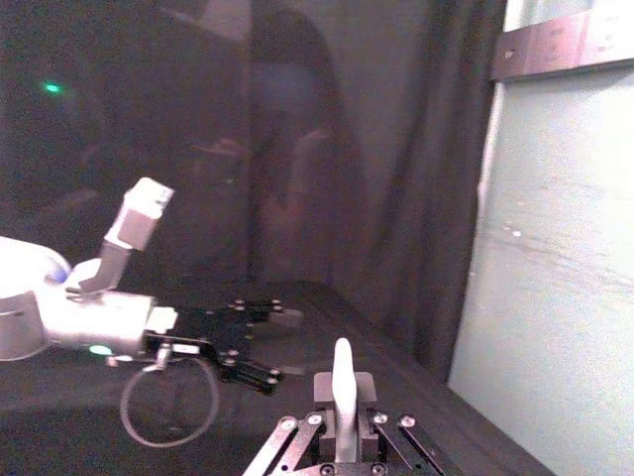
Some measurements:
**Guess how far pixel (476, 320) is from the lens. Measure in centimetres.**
Approximately 87.7 cm.

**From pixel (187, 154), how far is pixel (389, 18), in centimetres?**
It's about 48.0 cm.

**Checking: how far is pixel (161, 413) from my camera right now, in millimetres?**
Maybe 432 mm.

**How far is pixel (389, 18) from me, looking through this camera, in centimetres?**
Roughly 76.5 cm.

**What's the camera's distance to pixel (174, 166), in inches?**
30.0 in.

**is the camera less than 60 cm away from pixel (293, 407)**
yes

